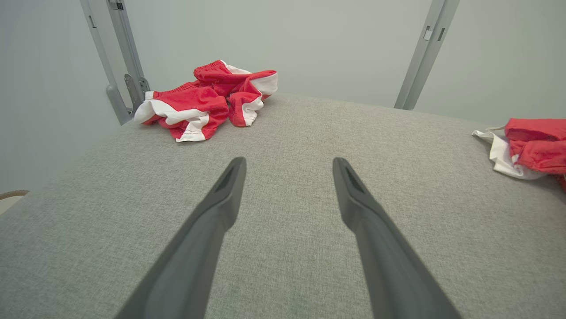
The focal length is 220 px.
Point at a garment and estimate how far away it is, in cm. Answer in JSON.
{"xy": [189, 110], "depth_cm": 28.6}
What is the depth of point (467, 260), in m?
0.186
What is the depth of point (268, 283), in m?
0.164
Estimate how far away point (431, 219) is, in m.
0.218
